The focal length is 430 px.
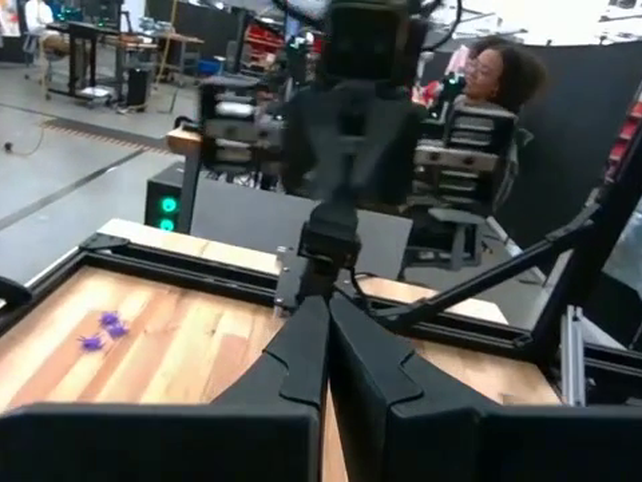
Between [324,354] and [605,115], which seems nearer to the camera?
[324,354]

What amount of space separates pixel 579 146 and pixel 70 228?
11.006ft

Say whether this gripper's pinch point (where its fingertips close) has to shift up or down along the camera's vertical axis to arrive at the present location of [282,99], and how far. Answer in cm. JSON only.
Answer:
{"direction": "up", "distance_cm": 10.3}

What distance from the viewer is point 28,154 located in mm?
3415

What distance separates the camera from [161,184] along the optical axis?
2.06 m

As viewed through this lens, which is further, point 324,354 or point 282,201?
point 282,201

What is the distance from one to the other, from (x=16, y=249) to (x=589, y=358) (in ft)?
8.14

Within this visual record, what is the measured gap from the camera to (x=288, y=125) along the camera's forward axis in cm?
24.7

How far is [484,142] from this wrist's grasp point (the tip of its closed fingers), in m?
0.19

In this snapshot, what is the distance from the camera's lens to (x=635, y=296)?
241.5cm

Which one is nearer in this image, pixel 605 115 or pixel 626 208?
pixel 626 208

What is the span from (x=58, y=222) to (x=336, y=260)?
2.46m

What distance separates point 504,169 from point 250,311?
46.8cm

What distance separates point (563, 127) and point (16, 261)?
3.65 metres

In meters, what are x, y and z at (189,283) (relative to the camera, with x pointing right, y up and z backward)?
(-0.206, -0.066, -0.662)

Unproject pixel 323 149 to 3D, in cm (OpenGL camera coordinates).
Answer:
(0.1, 4.8, -22.7)

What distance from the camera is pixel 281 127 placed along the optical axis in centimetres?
25.3

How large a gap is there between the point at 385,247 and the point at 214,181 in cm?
66.8

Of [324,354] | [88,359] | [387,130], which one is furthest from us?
[88,359]

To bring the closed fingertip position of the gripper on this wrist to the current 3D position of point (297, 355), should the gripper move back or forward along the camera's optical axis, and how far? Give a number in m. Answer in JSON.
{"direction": "back", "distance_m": 0.038}

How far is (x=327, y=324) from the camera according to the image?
0.09 metres

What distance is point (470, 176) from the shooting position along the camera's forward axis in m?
0.26

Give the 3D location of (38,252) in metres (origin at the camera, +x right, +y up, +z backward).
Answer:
(-1.490, -0.060, -2.167)

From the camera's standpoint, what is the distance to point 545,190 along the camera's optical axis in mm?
3329

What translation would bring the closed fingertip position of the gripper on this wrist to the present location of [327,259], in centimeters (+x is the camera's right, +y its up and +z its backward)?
(0.5, -0.7, -53.8)

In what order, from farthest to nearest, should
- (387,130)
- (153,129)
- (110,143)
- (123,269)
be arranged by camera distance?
(153,129), (110,143), (123,269), (387,130)

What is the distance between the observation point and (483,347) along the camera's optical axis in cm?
69.1
